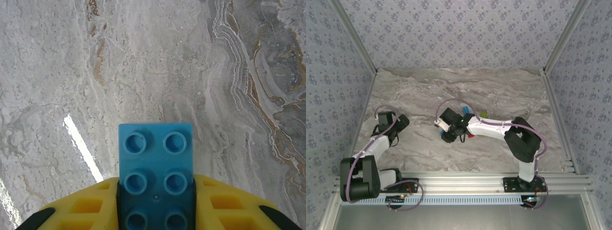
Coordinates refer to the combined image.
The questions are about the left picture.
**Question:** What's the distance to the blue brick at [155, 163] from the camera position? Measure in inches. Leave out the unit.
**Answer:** 3.1

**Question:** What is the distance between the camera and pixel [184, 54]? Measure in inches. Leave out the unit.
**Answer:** 5.5

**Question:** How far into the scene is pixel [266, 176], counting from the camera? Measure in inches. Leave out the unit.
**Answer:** 5.3

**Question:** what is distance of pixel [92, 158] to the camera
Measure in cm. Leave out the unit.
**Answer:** 14.3

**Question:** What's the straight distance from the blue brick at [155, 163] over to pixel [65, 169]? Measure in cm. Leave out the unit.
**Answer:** 10.0

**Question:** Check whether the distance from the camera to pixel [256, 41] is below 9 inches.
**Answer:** Yes.

